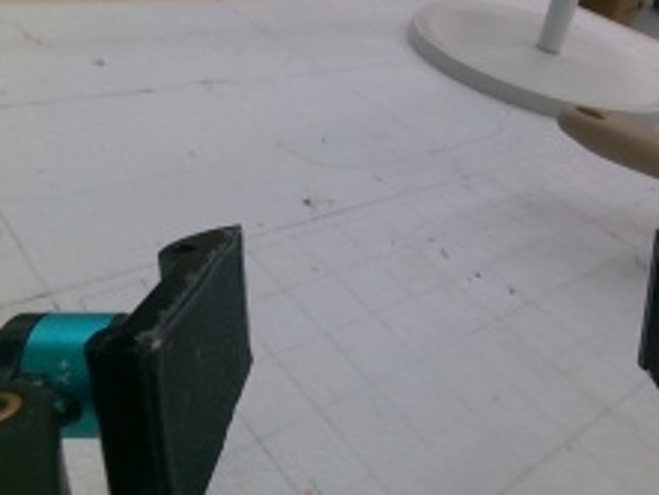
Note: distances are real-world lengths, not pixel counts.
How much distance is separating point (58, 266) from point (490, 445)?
0.142m

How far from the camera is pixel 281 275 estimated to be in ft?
0.732

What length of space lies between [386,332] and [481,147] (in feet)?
0.528

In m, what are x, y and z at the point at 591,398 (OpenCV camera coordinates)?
(0.083, 0.048, 0.198)

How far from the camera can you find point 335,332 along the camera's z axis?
20.4 cm

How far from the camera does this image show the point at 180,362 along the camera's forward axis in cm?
7.6

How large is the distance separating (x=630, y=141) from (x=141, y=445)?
0.226 metres

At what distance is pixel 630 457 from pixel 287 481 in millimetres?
100

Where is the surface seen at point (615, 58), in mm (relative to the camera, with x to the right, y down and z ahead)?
(224, -148, 485)

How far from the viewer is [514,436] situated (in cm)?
18.1

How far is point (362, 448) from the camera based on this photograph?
0.171m

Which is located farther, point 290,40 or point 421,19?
point 421,19

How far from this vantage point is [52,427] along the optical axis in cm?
6.4

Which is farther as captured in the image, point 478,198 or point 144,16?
point 144,16

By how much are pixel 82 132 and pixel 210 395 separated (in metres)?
0.221

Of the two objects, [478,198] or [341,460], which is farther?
[478,198]

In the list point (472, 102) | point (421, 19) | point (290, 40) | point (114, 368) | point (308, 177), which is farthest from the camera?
point (421, 19)

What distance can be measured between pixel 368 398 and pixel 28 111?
0.200 m

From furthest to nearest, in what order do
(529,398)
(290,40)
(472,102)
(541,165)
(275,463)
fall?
(290,40), (472,102), (541,165), (529,398), (275,463)

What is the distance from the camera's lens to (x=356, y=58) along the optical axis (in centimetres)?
41.0

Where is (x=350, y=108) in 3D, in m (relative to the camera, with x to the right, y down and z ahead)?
(0.012, -0.074, 0.344)

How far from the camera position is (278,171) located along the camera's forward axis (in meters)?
0.279

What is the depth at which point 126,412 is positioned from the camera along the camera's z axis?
0.070 metres
